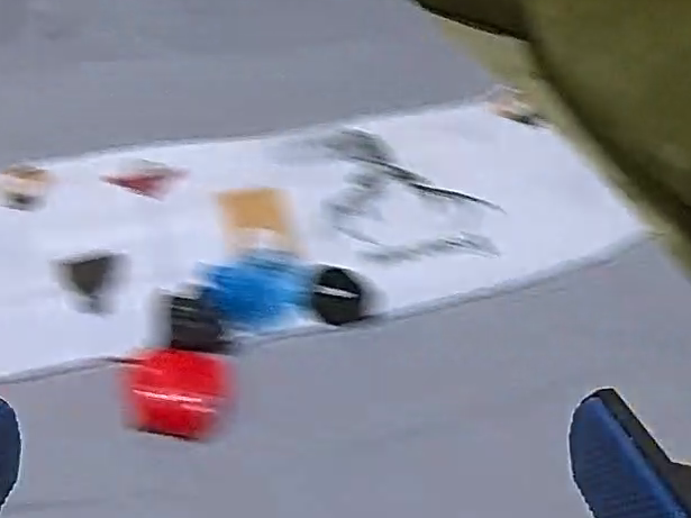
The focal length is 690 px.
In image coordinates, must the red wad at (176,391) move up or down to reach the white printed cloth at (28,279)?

up

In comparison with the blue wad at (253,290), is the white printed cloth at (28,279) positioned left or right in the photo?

left

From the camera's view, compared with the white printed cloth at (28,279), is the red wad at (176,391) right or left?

right

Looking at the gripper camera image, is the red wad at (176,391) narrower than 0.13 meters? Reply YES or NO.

YES.

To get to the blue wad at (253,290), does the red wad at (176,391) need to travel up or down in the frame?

up

